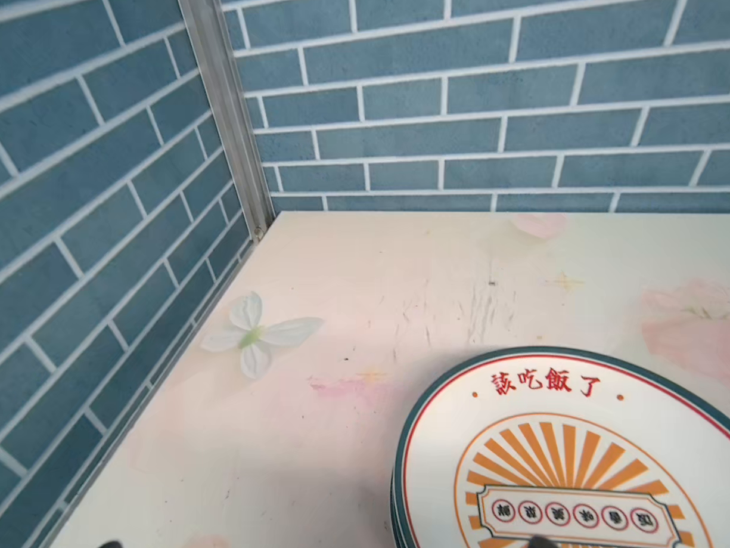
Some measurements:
viewer distance to the spot at [201, 473] - 0.268 m
camera-to-sunburst plate at [612, 491] distance - 0.214 m
the spot at [32, 67] distance from viewpoint - 0.285 m
the spot at [159, 448] camera depth - 0.288 m
the spot at [611, 413] to the sunburst plate at [612, 491] straight line - 0.048 m
